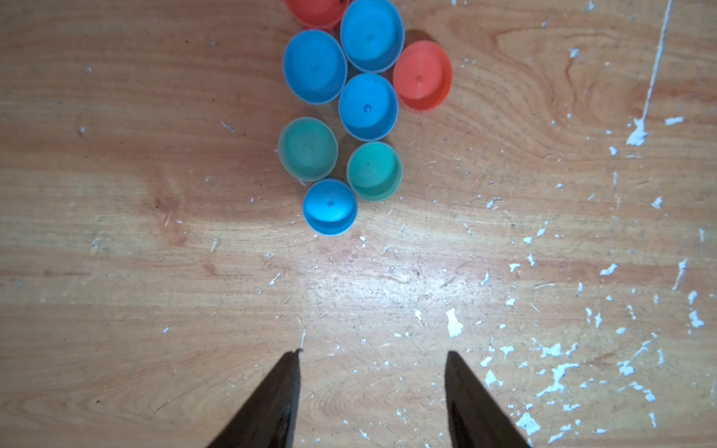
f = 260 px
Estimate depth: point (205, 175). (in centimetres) Looks like 12.8 centimetres.
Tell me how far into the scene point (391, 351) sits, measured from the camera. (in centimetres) 16.8 centimetres.
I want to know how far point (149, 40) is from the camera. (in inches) 4.3 inches, roughly.
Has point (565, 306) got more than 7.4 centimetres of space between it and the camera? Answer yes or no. yes
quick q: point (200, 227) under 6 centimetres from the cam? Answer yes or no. no
